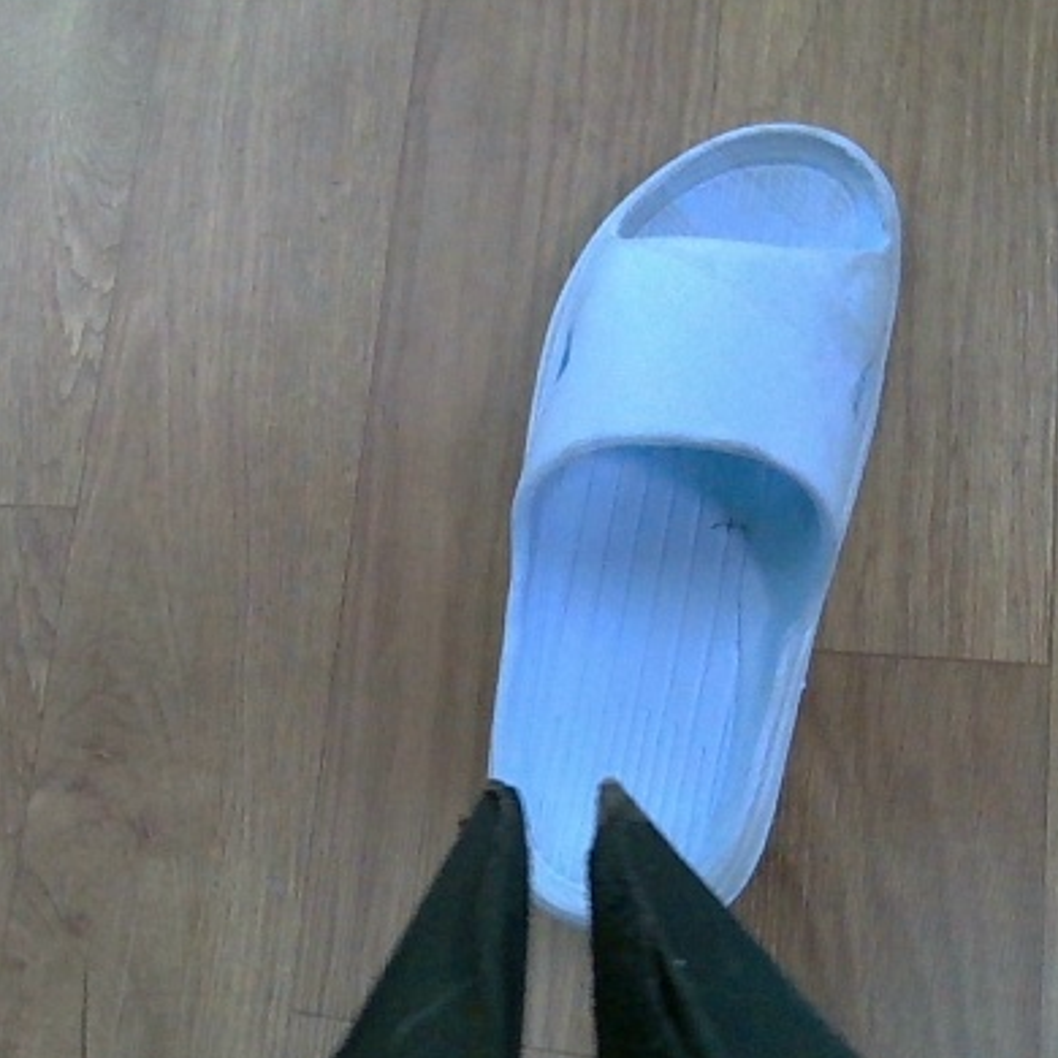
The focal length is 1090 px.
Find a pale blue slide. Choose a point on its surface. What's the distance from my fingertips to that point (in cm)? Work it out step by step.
Where the fingertips would meet: at (544, 813), depth: about 10.2 cm
Pale blue slide: at (717, 335), depth: about 27.5 cm
Forward = object depth - fingertip depth = 27.5 - 10.2 = 17.3 cm
Right of the fingertips: about 5.9 cm
Down from the fingertips: about -8.5 cm
Distance = sqrt(forward^2 + right^2 + down^2) = sqrt(17.3^2 + 5.9^2 + (-8.5)^2) = 20.2 cm
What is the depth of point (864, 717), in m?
0.286
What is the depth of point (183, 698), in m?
0.343
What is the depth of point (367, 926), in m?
0.314
